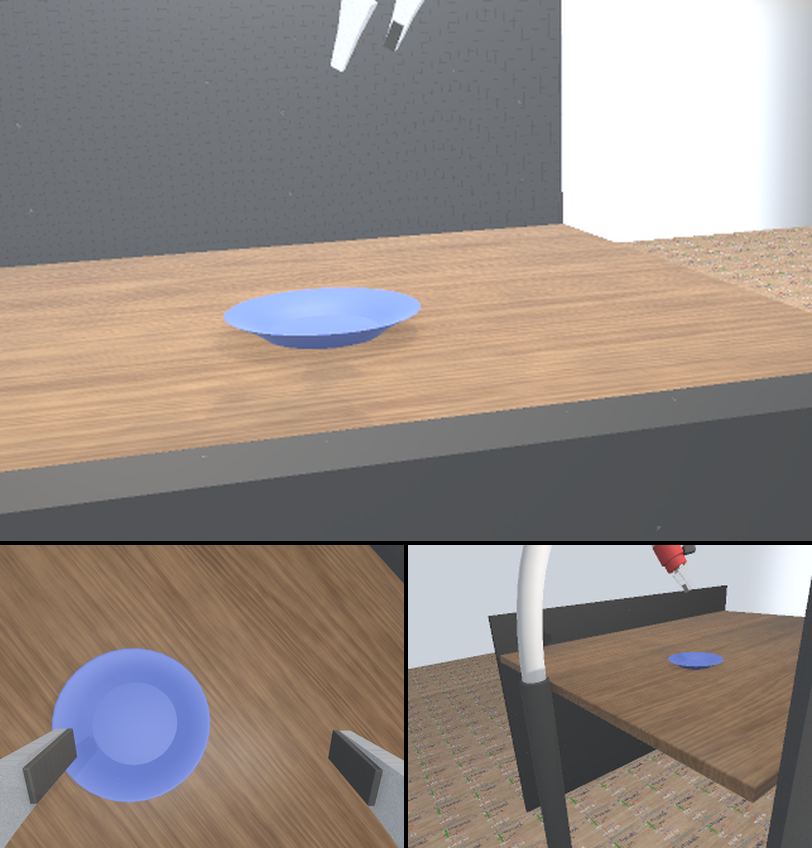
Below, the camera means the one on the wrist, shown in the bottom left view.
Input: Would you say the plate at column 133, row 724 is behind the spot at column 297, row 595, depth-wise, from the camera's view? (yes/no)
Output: No.
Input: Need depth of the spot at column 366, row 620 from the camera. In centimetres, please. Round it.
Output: 42 centimetres.
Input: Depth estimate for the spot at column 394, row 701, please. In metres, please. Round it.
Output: 0.40 metres.
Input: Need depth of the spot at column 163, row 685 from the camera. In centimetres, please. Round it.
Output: 34 centimetres.
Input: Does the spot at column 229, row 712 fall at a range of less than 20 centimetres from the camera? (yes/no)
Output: No.
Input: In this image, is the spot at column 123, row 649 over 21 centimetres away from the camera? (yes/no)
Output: Yes.
